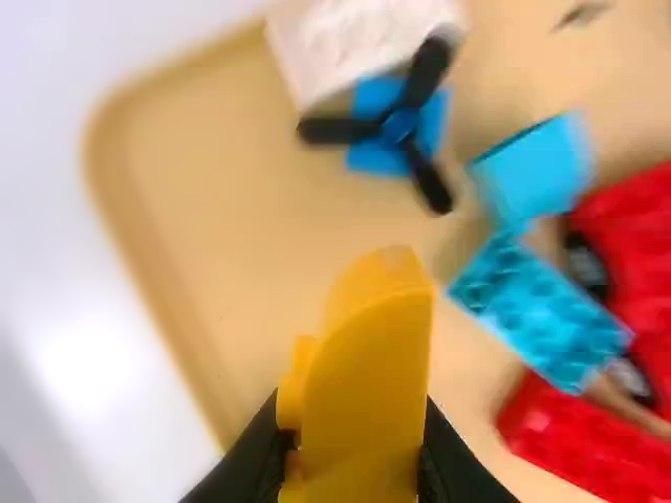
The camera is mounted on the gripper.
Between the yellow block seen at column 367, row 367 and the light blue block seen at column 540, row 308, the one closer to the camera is the yellow block.
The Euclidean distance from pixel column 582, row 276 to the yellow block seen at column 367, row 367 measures 13.2 cm.
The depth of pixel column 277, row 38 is 16.2 cm.
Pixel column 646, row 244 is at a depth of 15.0 cm.
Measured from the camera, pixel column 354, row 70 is 15.7 cm away.
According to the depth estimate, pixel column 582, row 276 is 16.3 cm from the camera.
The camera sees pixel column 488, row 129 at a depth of 17.1 cm.
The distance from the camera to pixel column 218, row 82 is 17.0 cm.
